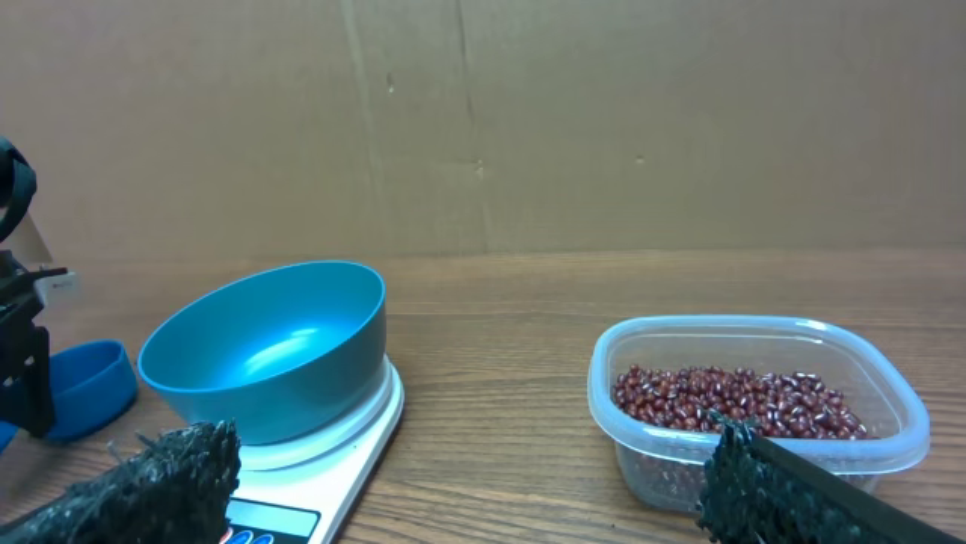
If you counted objects on each side of the photo's vertical midline, which side's count, left or right, would include the white scale at [304, 476]? -> left
Which way must the camera pan, left or right, for the bright blue bowl at [263, 357] to arrive at the middle of the frame? -> left
